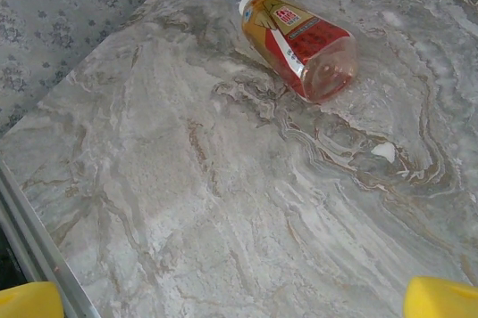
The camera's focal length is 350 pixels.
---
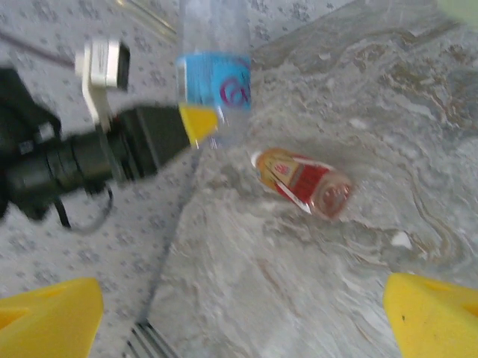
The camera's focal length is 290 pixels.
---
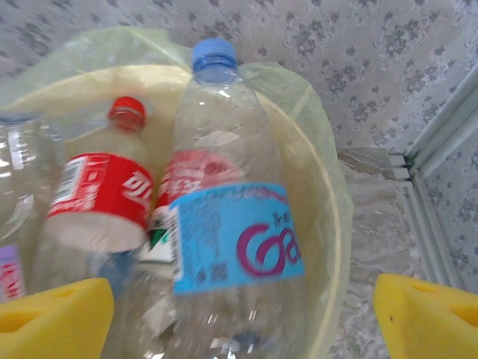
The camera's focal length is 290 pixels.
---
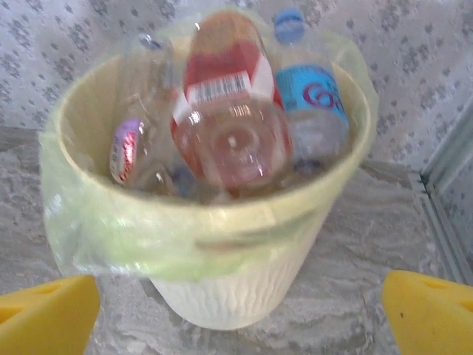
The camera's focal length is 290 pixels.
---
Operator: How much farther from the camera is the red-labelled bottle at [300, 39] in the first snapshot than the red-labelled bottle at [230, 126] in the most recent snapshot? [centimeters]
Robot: 18
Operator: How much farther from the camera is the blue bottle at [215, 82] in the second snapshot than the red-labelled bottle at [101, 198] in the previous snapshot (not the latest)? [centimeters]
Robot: 9
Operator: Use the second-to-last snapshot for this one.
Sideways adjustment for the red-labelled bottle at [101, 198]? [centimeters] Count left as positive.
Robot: +8
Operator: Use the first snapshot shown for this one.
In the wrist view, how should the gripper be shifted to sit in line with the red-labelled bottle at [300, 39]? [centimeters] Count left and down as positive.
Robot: (-7, -4)
